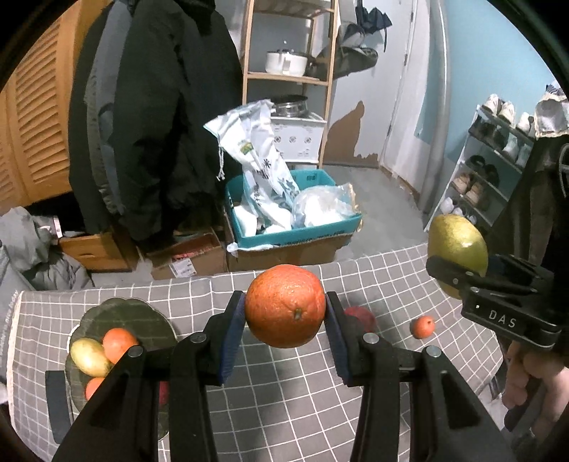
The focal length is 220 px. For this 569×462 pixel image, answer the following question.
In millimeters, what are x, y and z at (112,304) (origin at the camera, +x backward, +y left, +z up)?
(-282, 299, -112)

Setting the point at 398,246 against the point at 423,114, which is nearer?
the point at 398,246

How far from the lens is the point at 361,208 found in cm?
132.0

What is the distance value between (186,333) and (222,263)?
462 mm

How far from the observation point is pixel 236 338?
0.281 ft

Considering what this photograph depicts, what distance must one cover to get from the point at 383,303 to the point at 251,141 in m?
0.50

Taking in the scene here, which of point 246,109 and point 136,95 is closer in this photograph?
point 136,95

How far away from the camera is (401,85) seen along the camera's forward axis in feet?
4.18

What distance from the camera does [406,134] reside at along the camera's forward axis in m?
1.46

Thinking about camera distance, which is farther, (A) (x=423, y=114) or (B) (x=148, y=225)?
(A) (x=423, y=114)

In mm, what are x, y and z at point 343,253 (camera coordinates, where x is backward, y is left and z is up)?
(-1011, -285, -65)

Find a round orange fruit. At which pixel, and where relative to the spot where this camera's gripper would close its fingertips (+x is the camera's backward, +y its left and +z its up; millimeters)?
(285, 306), offset (34, -1, 4)

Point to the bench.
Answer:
(285, 419)

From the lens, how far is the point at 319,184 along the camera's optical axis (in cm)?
77.1

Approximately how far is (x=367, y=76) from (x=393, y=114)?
0.43 meters

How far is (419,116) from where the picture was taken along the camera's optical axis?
1282 mm

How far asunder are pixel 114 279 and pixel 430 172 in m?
1.97

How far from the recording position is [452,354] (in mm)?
300

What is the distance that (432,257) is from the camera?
0.15 meters
